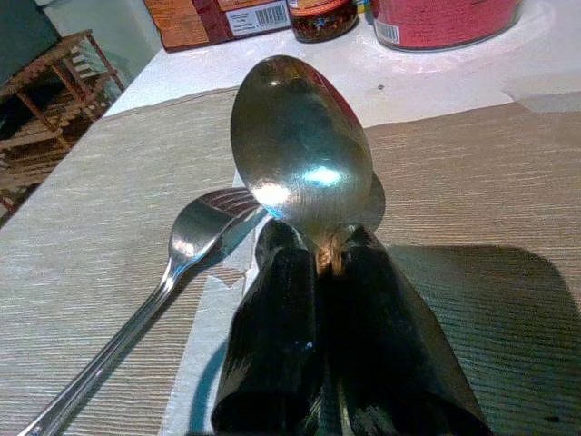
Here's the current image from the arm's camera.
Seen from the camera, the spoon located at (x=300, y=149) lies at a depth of 10.3 cm.
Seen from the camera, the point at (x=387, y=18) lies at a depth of 23.6 cm.
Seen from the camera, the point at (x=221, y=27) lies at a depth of 35.2 cm.
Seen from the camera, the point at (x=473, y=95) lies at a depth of 19.2 cm.
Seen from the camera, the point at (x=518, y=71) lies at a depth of 19.8 cm.
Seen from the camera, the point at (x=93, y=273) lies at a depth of 16.9 cm.
